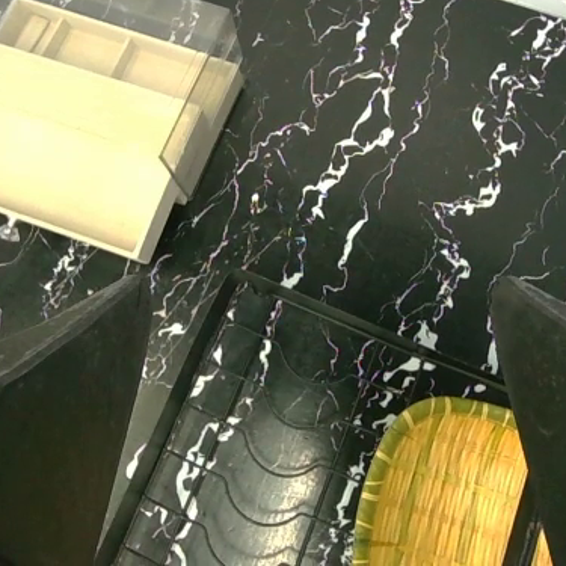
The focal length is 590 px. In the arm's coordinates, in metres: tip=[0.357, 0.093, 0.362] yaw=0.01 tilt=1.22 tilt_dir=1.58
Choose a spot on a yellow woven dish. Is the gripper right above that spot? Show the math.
Yellow woven dish: at (446, 476)
Where the gripper would land: (329, 384)
Gap right in the picture ≈ 0.084 m
Gap up in the picture ≈ -0.067 m
Picture right, in the arm's axes = (cos(yaw), sin(yaw)) = (cos(0.01), sin(0.01)) = (1.000, 0.010)
Picture up, in the arm's axes = (-sin(yaw), cos(yaw)) = (-0.010, 1.000)
Move = gap right · picture right + gap up · picture up = 0.084 · (1.000, 0.010) + (-0.067) · (-0.010, 1.000) = (0.085, -0.066) m
Goal = tip + move = (0.357, 0.093) + (0.085, -0.066) = (0.442, 0.027) m
Length of the move = √(0.085² + (-0.066)²) = 0.108 m
Lined up (within 0.02 m)? 0.108 ≥ 0.02, so no
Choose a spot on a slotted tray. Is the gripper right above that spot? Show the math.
Slotted tray: at (292, 385)
Where the gripper would land: (329, 384)
Gap right in the picture ≈ -0.030 m
Gap up in the picture ≈ -0.001 m
Picture right, in the arm's axes = (cos(yaw), sin(yaw)) = (cos(0.01), sin(0.01)) = (1.000, 0.010)
Picture up, in the arm's axes = (-sin(yaw), cos(yaw)) = (-0.010, 1.000)
Move = gap right · picture right + gap up · picture up = -0.030 · (1.000, 0.010) + (-0.001) · (-0.010, 1.000) = (-0.030, -0.001) m
Goal = tip + move = (0.357, 0.093) + (-0.030, -0.001) = (0.327, 0.092) m
Length of the move = √((-0.030)² + (-0.001)²) = 0.030 m
Lined up (within 0.02 m)? 0.030 ≥ 0.02, so no
